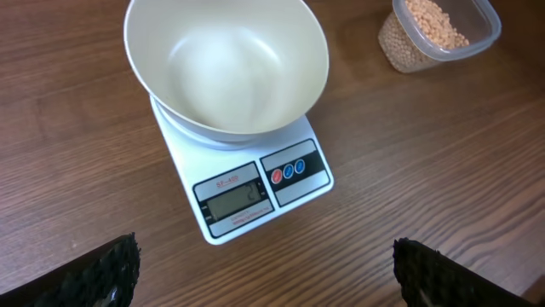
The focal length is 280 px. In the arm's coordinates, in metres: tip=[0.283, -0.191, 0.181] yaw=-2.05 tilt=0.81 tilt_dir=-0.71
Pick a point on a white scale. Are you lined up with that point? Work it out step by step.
White scale: at (249, 182)
Spot straight below the gripper: (225, 249)
Offset right in the picture ≈ 0.018 m
Offset up in the picture ≈ 0.063 m
Picture right, in the arm's axes = (cos(yaw), sin(yaw)) = (cos(-2.05), sin(-2.05)) = (-0.461, -0.887)
Picture up, in the arm's axes = (-sin(yaw), cos(yaw)) = (0.887, -0.461)
Move = offset right * picture right + offset up * picture up = 0.018 * (-0.461, -0.887) + 0.063 * (0.887, -0.461) = (0.048, -0.045) m
New position = tip + move = (0.283, -0.191) + (0.048, -0.045) = (0.331, -0.236) m
Length of the move = sqrt(0.048^2 + (-0.045)^2) = 0.066 m
Lined up (within 0.02 m)? 0.066 >= 0.02, so no
